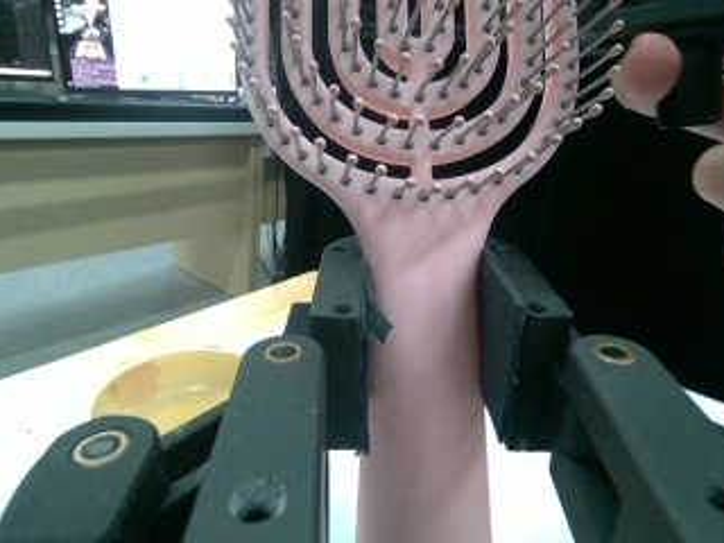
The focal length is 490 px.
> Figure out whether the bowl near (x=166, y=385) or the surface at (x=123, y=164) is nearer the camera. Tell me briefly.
Pretty sure it's the bowl near (x=166, y=385).
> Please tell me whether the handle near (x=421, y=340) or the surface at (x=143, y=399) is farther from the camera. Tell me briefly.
The surface at (x=143, y=399) lies farther out.
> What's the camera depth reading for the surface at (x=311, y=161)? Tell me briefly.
About 92 mm from the camera.
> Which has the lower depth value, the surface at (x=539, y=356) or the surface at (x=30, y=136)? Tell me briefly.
The surface at (x=539, y=356) is nearer.
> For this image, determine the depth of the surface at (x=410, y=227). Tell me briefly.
94 mm, roughly.
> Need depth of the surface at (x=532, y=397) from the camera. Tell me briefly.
Roughly 80 mm from the viewpoint.
